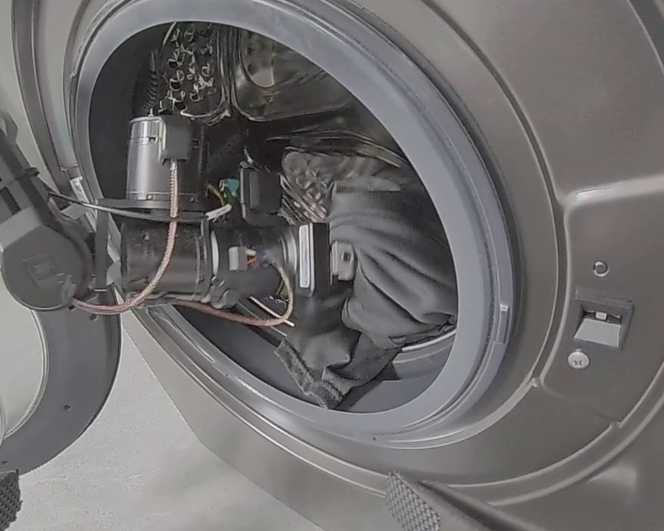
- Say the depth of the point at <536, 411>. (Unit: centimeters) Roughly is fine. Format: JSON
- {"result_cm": 18}
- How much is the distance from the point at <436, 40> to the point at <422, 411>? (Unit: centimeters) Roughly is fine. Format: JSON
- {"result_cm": 19}
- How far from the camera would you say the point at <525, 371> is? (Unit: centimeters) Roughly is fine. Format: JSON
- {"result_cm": 17}
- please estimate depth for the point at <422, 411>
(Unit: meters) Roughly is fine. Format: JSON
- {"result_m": 0.23}
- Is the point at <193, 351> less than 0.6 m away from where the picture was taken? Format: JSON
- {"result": true}
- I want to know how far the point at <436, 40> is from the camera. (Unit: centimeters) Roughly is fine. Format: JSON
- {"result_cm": 12}
